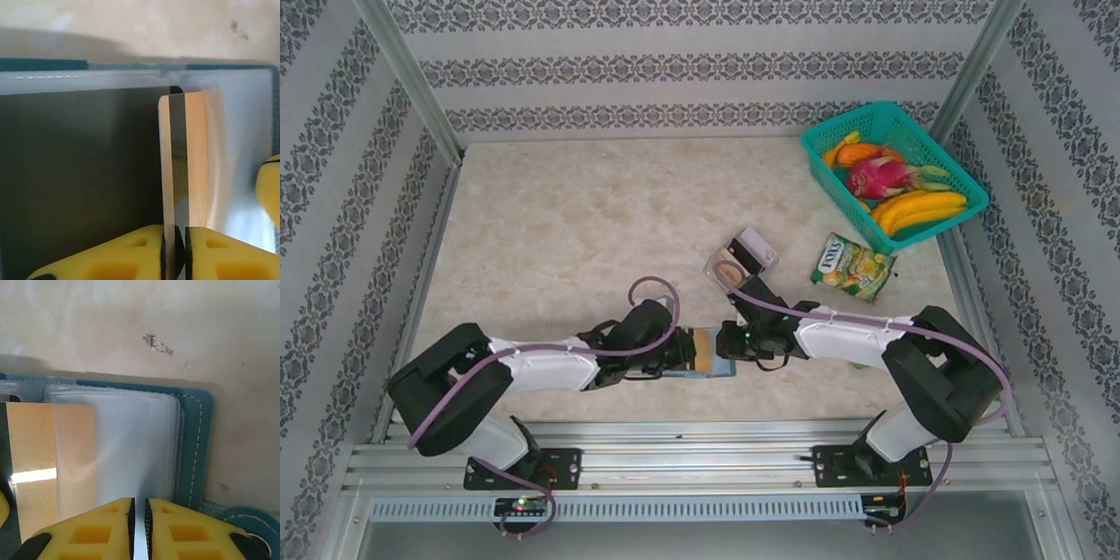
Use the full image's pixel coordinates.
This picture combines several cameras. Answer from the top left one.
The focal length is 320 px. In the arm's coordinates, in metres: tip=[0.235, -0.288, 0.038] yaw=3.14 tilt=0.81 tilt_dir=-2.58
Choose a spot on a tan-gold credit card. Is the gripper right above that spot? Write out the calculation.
Tan-gold credit card: at (197, 146)
Going straight down, the gripper lands at: (178, 242)
Error right in the image ≈ 0.021 m
Error up in the image ≈ 0.025 m
Image right, in the arm's axes = (cos(yaw), sin(yaw)) = (cos(3.14), sin(3.14)) = (-1.000, 0.002)
Image up, in the arm's axes = (-sin(yaw), cos(yaw)) = (-0.002, -1.000)
Move = error right × image right + error up × image up = 0.021 × (-1.000, 0.002) + 0.025 × (-0.002, -1.000) = (-0.021, -0.025) m
New position = tip + move = (0.235, -0.288) + (-0.021, -0.025) = (0.214, -0.313) m
Distance to move = √((-0.021)² + (-0.025)²) = 0.033 m
Lined up (within 0.02 m)? 0.033 ≥ 0.02, so no
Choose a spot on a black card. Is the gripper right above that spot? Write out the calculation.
Black card: at (74, 171)
Going straight down, the gripper lands at: (178, 242)
Error right in the image ≈ -0.025 m
Error up in the image ≈ 0.022 m
Image right, in the arm's axes = (cos(yaw), sin(yaw)) = (cos(3.14), sin(3.14)) = (-1.000, 0.002)
Image up, in the arm's axes = (-sin(yaw), cos(yaw)) = (-0.002, -1.000)
Move = error right × image right + error up × image up = -0.025 × (-1.000, 0.002) + 0.022 × (-0.002, -1.000) = (0.025, -0.022) m
New position = tip + move = (0.235, -0.288) + (0.025, -0.022) = (0.260, -0.310) m
Distance to move = √(0.025² + (-0.022)²) = 0.033 m
Lined up (within 0.02 m)? 0.033 ≥ 0.02, so no
